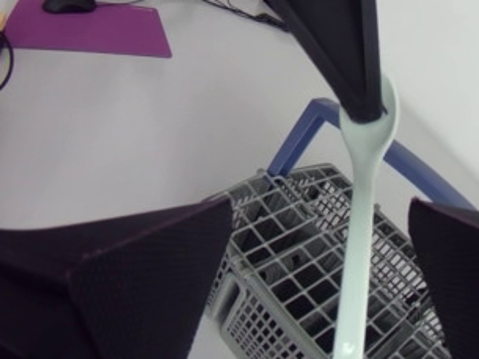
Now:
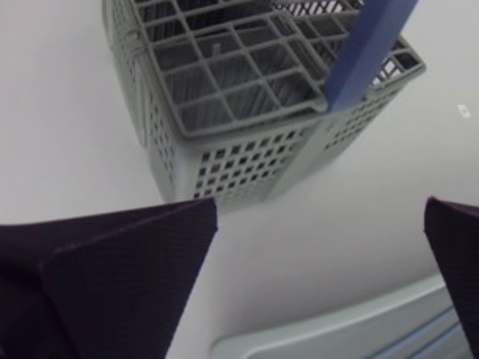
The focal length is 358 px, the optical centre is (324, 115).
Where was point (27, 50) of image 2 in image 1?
hidden
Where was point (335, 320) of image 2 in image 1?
out of view
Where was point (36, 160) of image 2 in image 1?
out of view
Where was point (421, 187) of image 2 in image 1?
out of view
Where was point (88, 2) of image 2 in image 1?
hidden
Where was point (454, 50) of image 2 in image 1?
hidden
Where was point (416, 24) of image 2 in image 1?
hidden
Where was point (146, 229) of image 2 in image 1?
on the gripper
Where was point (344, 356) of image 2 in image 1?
out of view
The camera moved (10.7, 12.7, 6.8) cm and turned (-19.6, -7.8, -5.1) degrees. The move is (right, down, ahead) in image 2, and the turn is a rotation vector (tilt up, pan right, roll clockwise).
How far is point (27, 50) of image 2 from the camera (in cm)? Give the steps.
In image 1: hidden, so can't triangulate
Depth ≈ 22.4 cm
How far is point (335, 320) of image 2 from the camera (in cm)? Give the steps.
In image 1: out of view, so can't triangulate
Depth ≈ 17.7 cm
